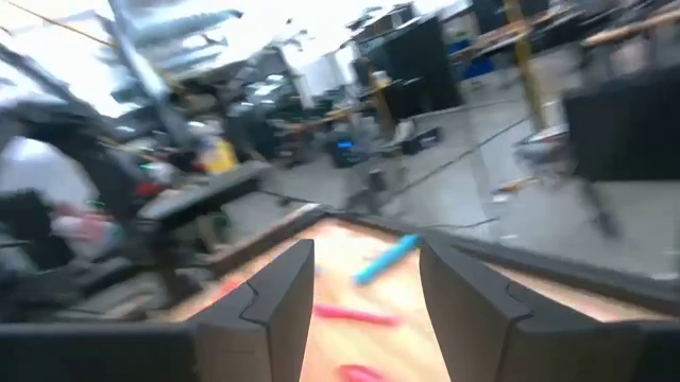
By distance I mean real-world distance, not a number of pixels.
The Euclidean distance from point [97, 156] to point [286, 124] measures 5.78 meters.
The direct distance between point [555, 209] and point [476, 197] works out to 0.64 meters.
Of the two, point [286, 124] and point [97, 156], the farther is point [286, 124].
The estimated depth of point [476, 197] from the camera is 2.65 meters.
